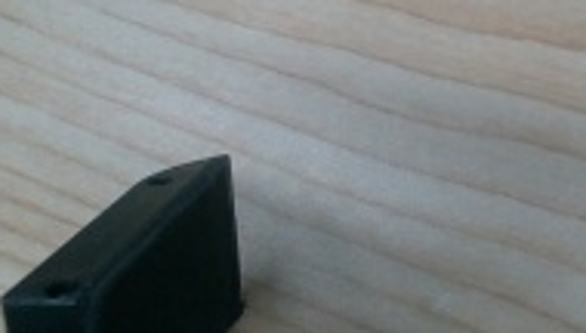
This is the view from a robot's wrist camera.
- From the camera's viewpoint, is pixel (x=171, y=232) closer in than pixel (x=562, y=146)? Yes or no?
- yes
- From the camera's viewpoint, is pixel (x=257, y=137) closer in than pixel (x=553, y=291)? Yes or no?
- no
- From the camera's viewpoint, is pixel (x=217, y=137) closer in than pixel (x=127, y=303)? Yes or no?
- no
